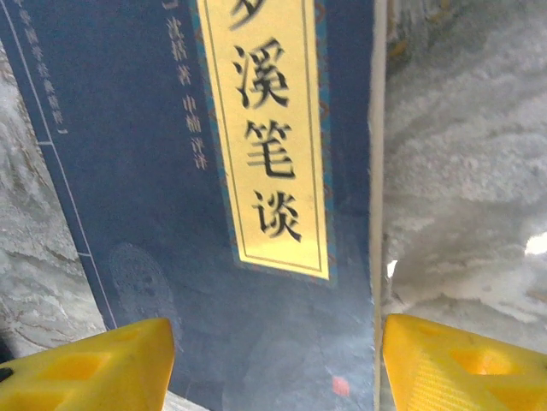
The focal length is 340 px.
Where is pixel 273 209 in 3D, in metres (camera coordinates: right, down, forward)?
(-0.001, 0.001, 0.103)

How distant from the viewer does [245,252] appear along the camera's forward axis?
0.115 m

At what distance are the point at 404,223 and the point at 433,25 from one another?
4.8cm

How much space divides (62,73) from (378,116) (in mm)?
112

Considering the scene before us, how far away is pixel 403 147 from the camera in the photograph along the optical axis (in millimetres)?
84

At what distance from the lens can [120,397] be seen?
65 mm

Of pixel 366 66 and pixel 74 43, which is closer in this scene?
pixel 366 66

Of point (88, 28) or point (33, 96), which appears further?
point (33, 96)

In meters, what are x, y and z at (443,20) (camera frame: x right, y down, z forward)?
(0.036, -0.039, 0.070)

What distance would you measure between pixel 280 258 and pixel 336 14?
70mm

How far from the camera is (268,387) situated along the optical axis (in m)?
0.140

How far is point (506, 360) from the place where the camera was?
0.217 ft

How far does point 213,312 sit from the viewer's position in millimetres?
135

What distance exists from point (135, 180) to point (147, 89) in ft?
0.115

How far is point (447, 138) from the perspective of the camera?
0.259ft

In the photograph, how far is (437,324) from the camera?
0.270ft
